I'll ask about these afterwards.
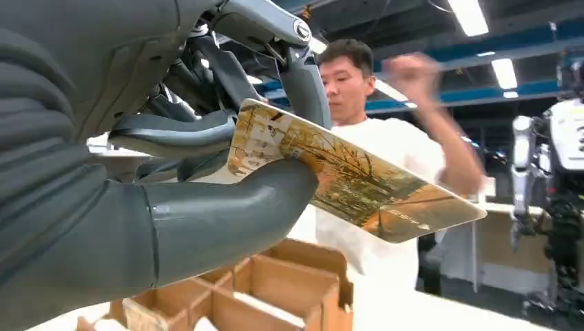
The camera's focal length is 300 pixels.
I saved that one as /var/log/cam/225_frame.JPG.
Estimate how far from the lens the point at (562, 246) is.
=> approx. 97 centimeters
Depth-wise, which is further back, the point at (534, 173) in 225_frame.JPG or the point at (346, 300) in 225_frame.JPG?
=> the point at (534, 173) in 225_frame.JPG
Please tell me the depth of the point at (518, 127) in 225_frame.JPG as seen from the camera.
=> approx. 110 centimeters
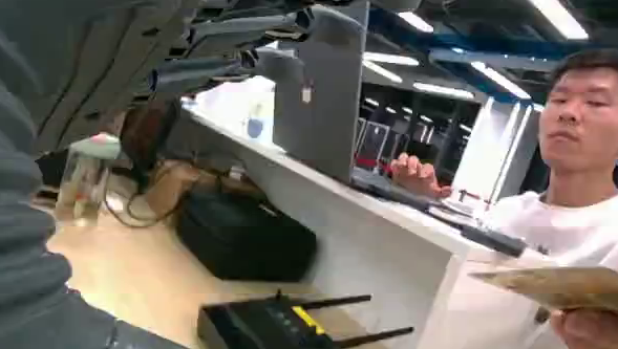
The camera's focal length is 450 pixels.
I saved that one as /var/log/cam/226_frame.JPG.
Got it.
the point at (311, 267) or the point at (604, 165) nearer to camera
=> the point at (604, 165)
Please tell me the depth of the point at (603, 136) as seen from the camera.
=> approx. 66 centimeters
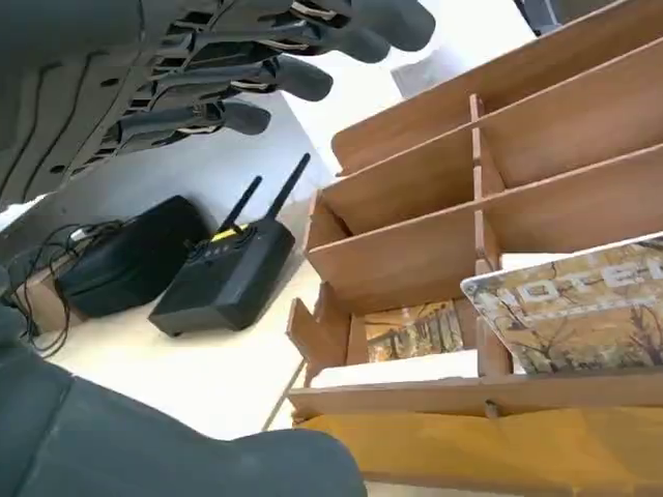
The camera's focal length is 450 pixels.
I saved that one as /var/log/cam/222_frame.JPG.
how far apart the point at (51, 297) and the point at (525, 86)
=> approx. 83 centimeters
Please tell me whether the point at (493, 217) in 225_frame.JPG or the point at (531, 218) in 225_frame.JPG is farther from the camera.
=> the point at (493, 217) in 225_frame.JPG
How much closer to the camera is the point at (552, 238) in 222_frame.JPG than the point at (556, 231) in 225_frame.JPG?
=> 80 centimeters
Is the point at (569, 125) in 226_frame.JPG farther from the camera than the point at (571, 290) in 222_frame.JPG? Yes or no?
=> yes
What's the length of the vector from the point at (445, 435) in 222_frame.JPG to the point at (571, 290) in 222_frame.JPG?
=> approx. 9 centimeters
